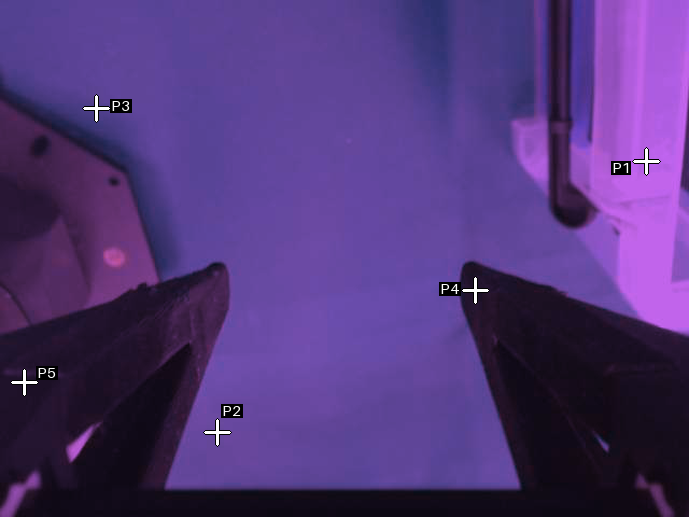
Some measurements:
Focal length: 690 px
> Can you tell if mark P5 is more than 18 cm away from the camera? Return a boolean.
False
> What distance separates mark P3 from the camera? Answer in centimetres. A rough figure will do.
Mark P3 sits about 36 cm away.
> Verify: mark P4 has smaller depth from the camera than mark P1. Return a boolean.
True
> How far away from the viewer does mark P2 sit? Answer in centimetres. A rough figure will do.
It's roughly 46 cm from the lens.
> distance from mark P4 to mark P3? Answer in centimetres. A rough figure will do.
The distance is about 27 cm.
